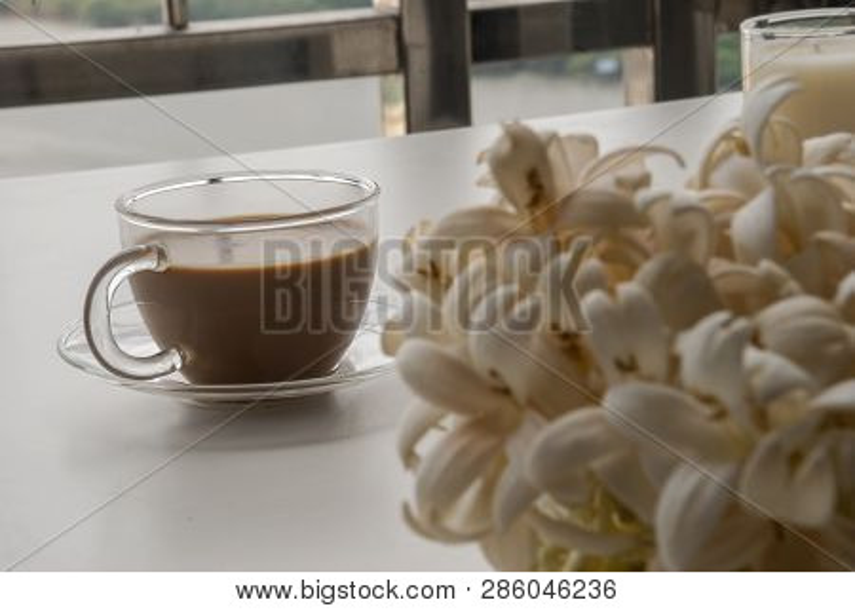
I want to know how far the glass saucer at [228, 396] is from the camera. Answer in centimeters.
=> 79.6
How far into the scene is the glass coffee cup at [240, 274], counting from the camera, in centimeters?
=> 80.4
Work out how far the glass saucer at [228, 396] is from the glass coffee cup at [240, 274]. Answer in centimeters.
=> 4.1
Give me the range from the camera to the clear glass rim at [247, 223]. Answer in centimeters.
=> 80.2
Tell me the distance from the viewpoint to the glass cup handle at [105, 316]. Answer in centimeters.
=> 80.8
